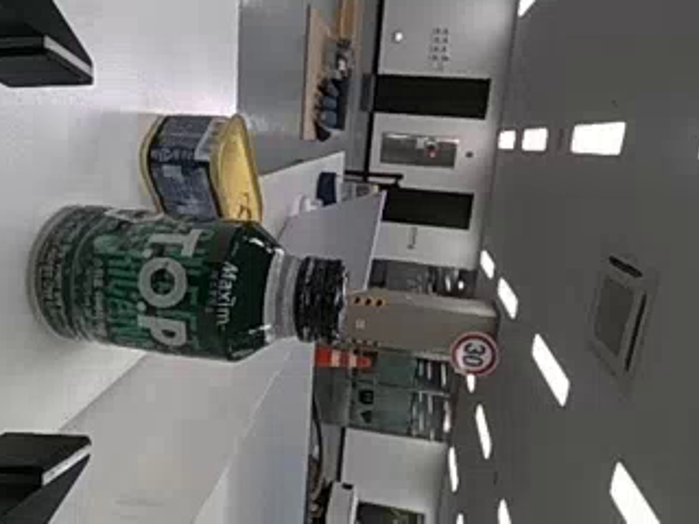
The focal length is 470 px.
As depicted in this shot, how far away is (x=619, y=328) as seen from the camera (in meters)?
3.828

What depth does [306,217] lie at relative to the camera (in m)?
1.073

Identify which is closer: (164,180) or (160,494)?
(160,494)

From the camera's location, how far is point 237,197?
0.312 metres

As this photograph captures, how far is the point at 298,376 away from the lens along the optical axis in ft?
1.424

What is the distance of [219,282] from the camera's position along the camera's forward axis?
0.615 feet

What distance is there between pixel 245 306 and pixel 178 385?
119 millimetres

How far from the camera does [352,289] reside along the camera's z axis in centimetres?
75.1

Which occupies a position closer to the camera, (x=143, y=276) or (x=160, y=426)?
(x=143, y=276)

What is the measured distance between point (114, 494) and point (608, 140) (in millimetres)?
4818

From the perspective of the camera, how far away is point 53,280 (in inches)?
7.58

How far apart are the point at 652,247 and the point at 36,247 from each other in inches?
157.70

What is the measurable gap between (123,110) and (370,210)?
0.738 meters

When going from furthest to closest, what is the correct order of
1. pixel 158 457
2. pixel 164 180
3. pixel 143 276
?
1. pixel 164 180
2. pixel 158 457
3. pixel 143 276

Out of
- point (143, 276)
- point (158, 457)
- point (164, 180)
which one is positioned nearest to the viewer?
point (143, 276)

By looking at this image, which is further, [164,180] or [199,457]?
[164,180]

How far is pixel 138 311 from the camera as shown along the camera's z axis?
19.1cm

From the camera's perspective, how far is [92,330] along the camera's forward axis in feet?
0.650

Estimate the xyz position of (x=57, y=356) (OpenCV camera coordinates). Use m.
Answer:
(-0.141, 0.046, 0.220)

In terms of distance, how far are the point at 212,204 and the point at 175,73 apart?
95 mm

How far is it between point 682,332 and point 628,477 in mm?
1185

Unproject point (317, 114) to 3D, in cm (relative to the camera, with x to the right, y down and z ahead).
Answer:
(-31.7, -145.3, 463.4)

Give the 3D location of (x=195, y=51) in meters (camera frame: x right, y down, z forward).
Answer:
(-0.109, -0.150, 0.327)
